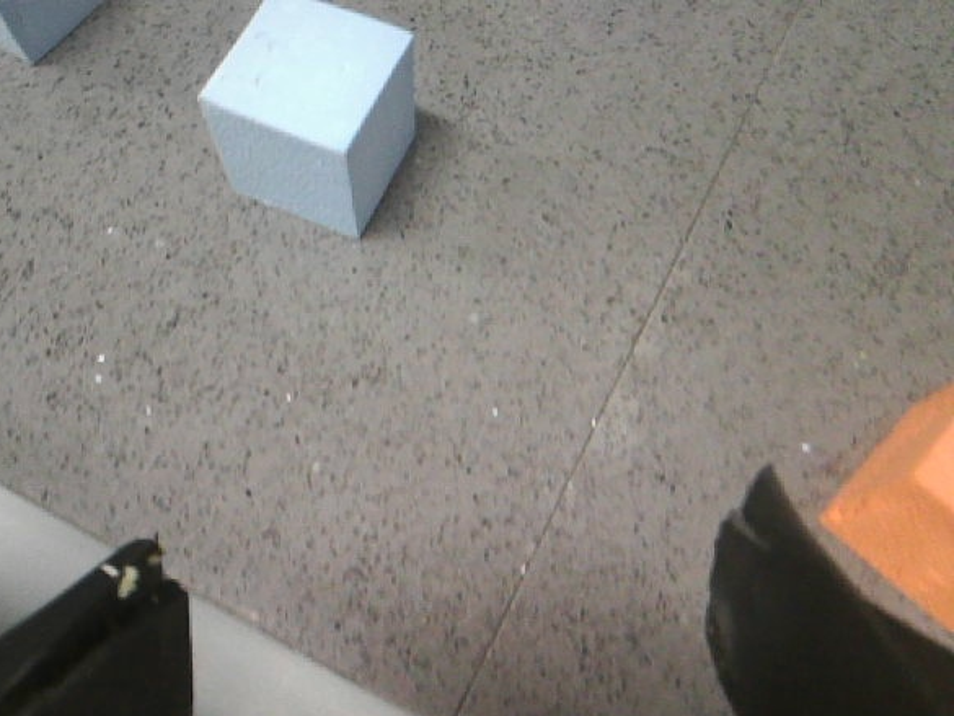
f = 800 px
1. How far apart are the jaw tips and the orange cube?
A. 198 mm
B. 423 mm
A
